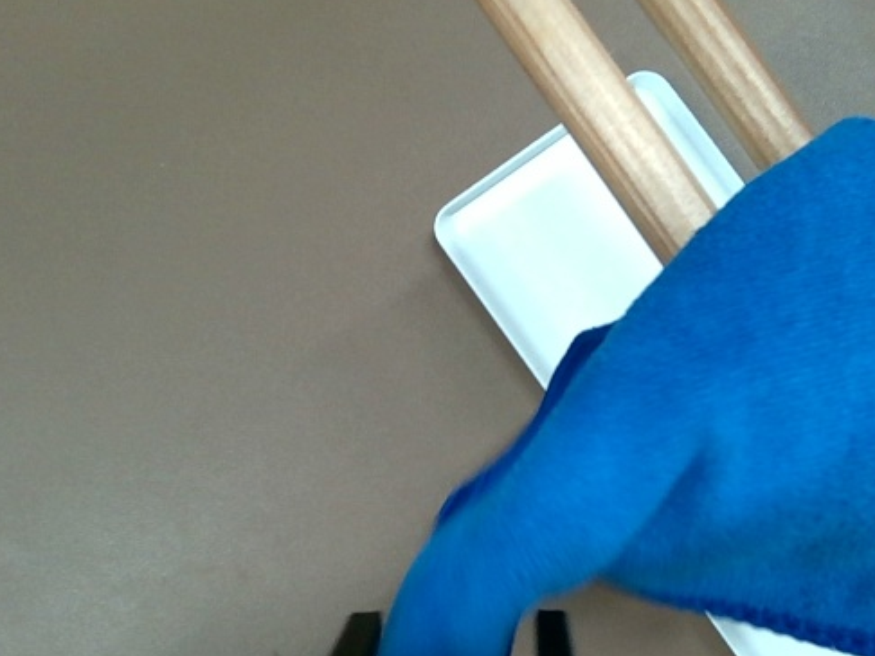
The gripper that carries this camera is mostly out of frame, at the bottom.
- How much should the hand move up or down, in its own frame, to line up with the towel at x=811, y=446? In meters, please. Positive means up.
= 0.058
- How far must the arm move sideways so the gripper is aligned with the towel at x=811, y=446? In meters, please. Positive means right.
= 0.058
